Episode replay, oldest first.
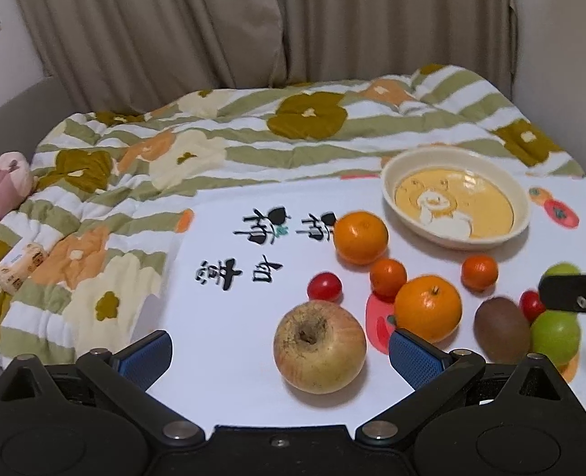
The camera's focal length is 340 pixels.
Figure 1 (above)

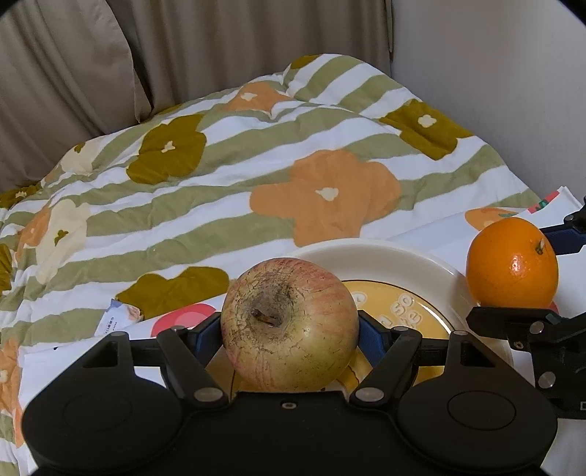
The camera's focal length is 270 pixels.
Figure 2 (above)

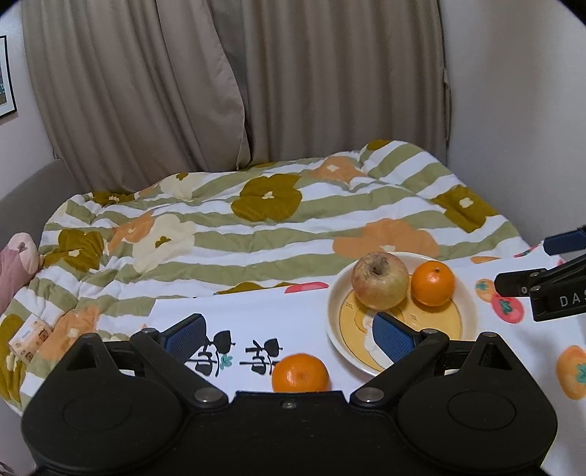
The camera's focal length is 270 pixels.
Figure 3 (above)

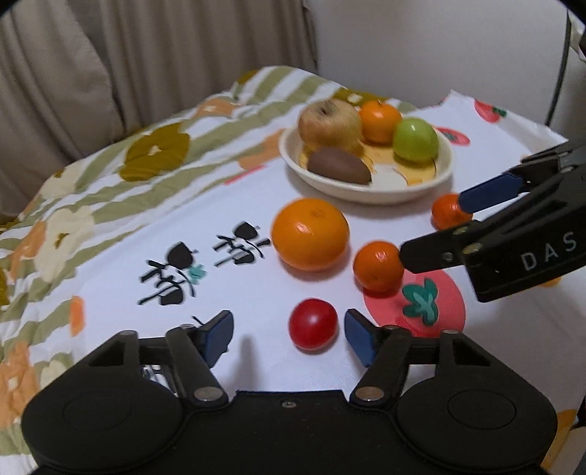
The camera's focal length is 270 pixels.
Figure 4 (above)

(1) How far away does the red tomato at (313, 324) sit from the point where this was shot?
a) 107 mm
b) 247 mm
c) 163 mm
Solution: c)
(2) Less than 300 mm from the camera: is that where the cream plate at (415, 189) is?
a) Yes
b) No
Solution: a)
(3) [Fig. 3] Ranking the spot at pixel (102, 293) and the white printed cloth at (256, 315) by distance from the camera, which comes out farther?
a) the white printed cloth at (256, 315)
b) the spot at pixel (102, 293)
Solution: b)
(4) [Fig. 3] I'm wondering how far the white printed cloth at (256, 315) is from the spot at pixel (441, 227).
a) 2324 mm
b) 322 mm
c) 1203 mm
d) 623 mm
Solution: d)
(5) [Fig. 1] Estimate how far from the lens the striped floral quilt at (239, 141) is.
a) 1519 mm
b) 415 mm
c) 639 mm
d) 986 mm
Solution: d)
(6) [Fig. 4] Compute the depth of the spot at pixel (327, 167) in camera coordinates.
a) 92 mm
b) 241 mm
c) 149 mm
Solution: b)
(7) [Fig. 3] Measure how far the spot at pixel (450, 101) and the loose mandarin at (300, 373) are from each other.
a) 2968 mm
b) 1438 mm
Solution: b)
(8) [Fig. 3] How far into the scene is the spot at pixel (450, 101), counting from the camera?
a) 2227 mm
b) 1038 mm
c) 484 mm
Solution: b)
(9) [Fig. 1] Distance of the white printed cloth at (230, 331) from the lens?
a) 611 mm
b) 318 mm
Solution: b)
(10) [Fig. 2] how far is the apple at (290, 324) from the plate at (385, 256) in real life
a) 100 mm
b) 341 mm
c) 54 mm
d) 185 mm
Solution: a)
